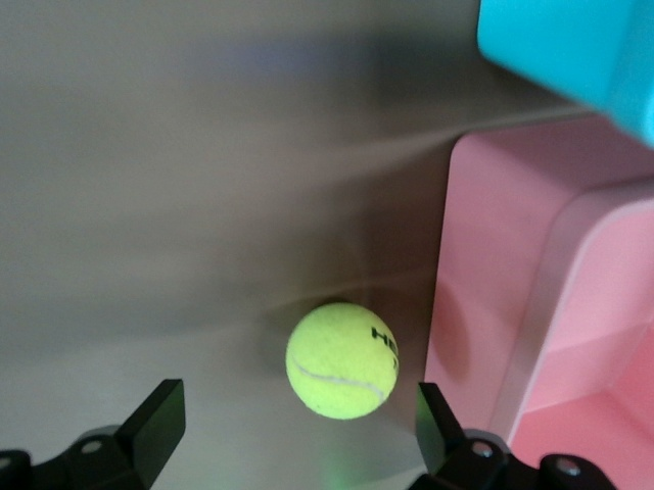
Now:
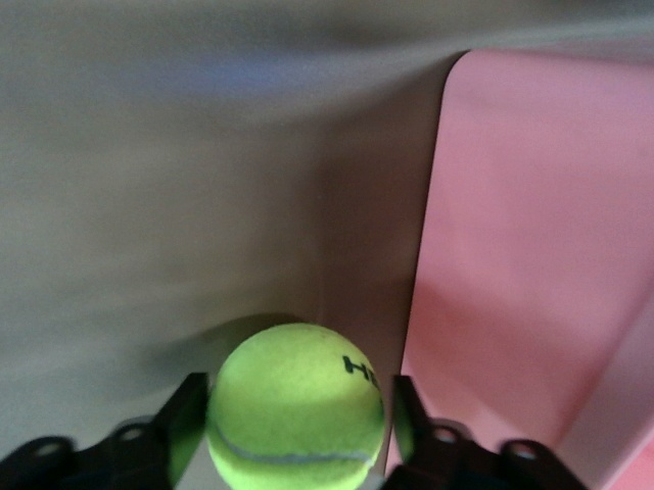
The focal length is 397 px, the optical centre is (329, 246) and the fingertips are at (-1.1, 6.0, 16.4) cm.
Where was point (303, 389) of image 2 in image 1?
[343, 342]
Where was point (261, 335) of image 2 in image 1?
[323, 307]
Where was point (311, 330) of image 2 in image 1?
[355, 308]
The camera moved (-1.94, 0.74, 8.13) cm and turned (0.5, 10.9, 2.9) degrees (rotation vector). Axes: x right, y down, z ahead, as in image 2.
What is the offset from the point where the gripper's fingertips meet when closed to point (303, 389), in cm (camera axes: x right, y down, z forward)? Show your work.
Match in image 1: (343, 342)
Lens distortion: small
With the camera's turn undone = (343, 342) rotated by (-0.5, -10.9, -2.9) degrees = (272, 348)
Parallax in y = 348 - 389 = -41 px
Pixels from centre = 348 - 246 = 102 px
Depth = (focal length * move down - pixels from centre * move ahead) / parallax = (397 * 0.74 - 102 * 8.13) / (-41) = (293.78 - 829.26) / (-41) = -535.48 / (-41) = 13.1 cm
Right of the camera = (x - centre x) * depth / focal length = (303 - 329) * 13.1 / 397 = -0.9 cm
Down from the camera = (y - centre y) * depth / focal length = (389 - 246) * 13.1 / 397 = 4.7 cm
Offset = (right, down, depth) - fingertips = (-0.9, 4.7, 13.1) - (-1.1, 6.0, 16.4) = (0.2, -1.3, -3.3) cm
Would the fingertips close on that exact spot? maybe
